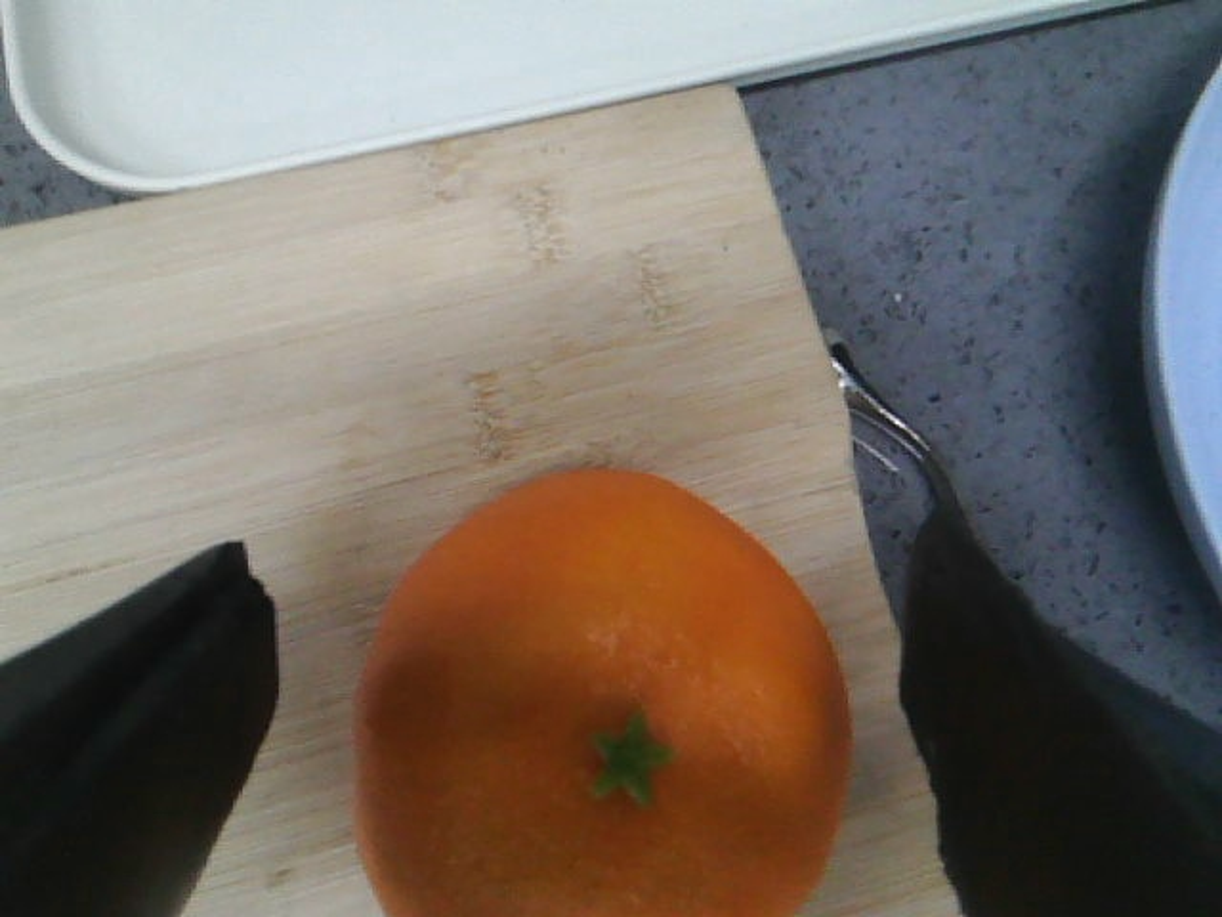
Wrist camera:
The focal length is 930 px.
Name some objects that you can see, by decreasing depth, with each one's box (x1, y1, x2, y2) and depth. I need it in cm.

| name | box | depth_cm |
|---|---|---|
| white tray | [0, 0, 1138, 191] | 21.1 |
| wooden cutting board | [0, 88, 957, 917] | 18.5 |
| orange fruit | [355, 470, 852, 917] | 11.9 |

